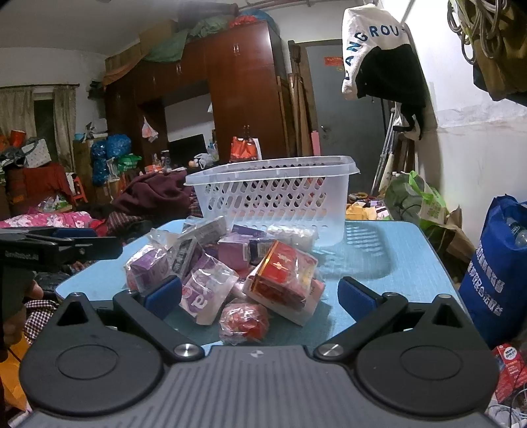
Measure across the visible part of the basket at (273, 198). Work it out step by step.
Actual size ~ 24.4 cm
Edge pixels: (199, 205), (346, 200)
Apparent size = sqrt((346 - 199)**2 + (205 - 200)**2) = 147 px
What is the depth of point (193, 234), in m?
0.287
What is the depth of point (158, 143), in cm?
321.1
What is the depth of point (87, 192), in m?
3.010
